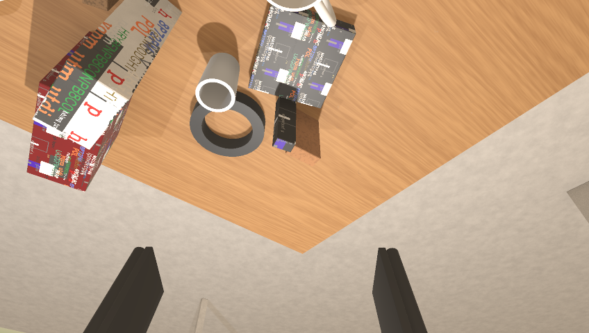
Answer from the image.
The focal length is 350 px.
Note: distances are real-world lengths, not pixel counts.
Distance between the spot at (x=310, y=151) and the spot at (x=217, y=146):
6 in
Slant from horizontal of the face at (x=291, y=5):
88 degrees
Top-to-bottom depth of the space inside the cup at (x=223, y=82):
3 in
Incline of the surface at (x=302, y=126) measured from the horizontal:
90 degrees
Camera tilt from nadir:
45 degrees
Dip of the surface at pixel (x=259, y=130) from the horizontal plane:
0 degrees
